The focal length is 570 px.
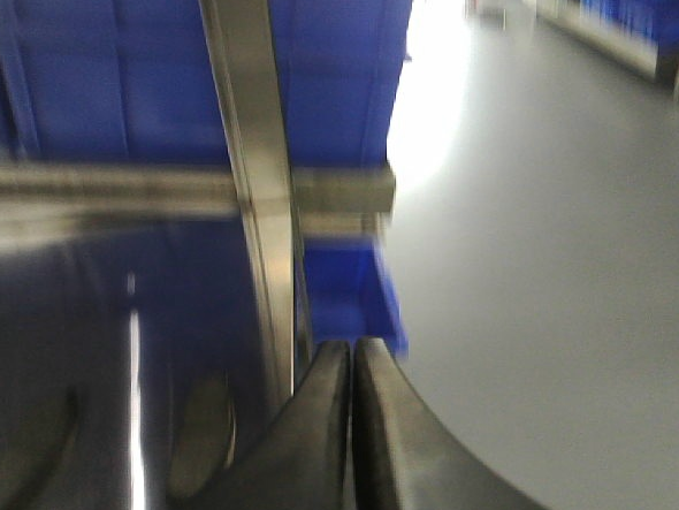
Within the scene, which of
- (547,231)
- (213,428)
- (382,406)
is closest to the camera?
(382,406)

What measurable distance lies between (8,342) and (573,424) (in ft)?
4.428

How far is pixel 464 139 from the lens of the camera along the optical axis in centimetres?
279.8

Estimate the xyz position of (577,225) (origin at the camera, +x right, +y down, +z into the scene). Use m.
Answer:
(0.905, -0.114, 2.159)

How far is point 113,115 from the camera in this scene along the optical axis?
0.670m

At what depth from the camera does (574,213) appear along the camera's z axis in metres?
2.222

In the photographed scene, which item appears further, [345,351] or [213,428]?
[213,428]

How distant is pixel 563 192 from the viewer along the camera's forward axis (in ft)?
7.703

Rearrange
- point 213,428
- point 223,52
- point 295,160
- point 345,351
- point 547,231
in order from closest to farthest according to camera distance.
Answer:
point 345,351 < point 213,428 < point 223,52 < point 295,160 < point 547,231

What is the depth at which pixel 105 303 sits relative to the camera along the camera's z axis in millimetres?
531

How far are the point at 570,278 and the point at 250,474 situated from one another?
2011 mm

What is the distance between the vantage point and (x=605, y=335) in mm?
1701

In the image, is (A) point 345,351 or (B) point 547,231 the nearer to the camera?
(A) point 345,351

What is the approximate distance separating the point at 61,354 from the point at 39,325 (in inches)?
2.01

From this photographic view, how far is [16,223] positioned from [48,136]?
11.7 centimetres

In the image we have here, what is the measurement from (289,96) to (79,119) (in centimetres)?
24.5

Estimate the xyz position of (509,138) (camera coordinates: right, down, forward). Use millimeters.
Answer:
(835, -573, 2777)

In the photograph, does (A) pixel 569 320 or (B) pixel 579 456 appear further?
(A) pixel 569 320

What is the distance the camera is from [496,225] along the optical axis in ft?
7.187

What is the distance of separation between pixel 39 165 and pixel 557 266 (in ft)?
5.627

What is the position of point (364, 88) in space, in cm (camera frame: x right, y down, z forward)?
(3.0, -20.1, 67.9)

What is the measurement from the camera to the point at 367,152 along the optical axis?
0.734m

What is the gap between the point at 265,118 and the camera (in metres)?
0.586
